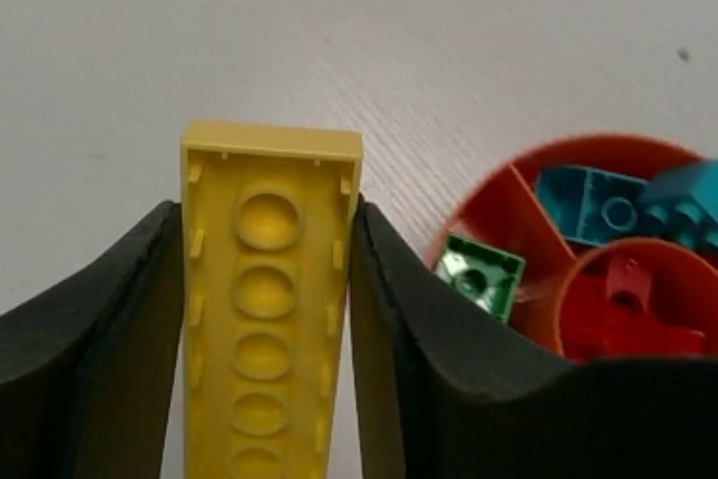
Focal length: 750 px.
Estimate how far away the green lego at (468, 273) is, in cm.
28.0
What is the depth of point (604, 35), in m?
0.397
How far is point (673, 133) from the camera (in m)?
0.381
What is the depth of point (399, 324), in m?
0.087
